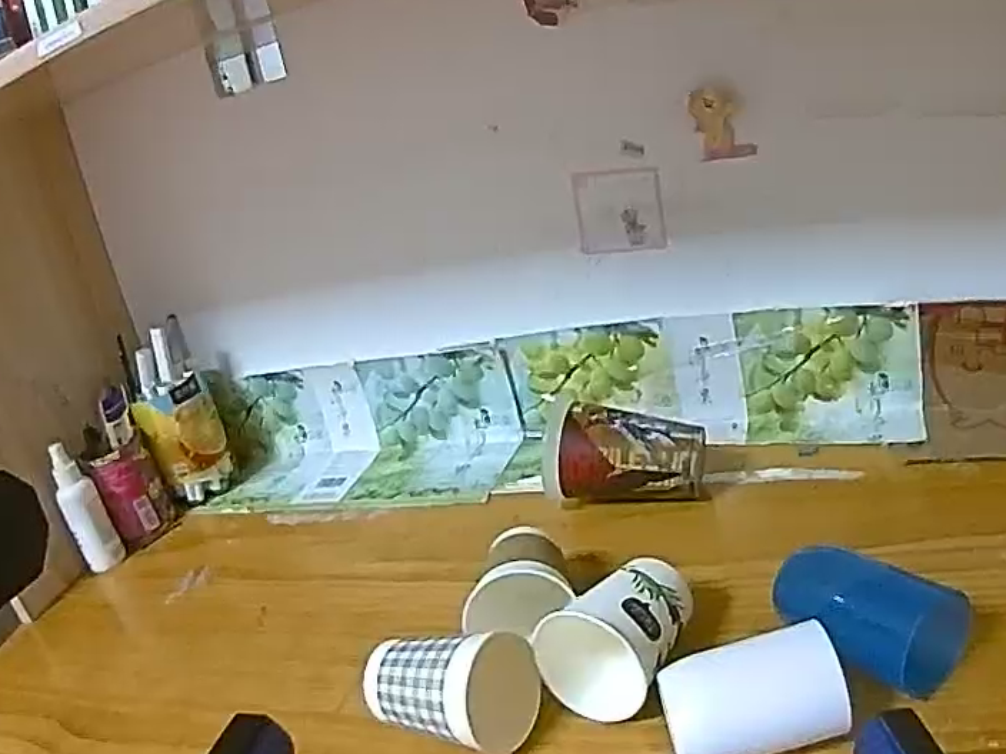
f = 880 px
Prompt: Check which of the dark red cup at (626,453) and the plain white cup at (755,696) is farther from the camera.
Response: The dark red cup.

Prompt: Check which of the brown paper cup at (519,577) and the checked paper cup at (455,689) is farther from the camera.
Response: The brown paper cup.

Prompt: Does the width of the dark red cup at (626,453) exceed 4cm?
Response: Yes.

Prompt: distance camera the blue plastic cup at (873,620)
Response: Around 43.3cm.

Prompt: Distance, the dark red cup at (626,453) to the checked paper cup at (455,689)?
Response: Around 25.5cm.

